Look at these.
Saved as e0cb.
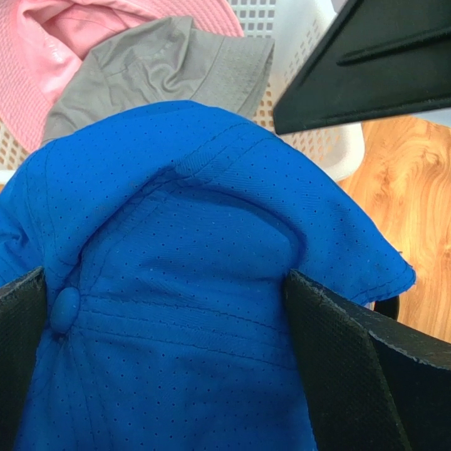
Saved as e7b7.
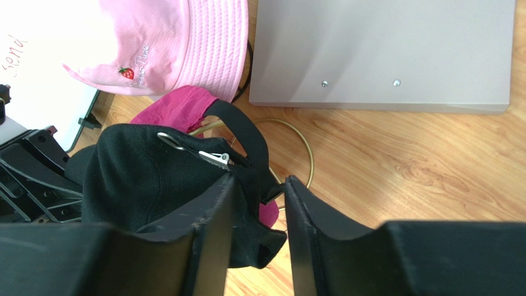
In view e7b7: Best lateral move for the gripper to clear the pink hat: right.
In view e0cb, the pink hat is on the left.
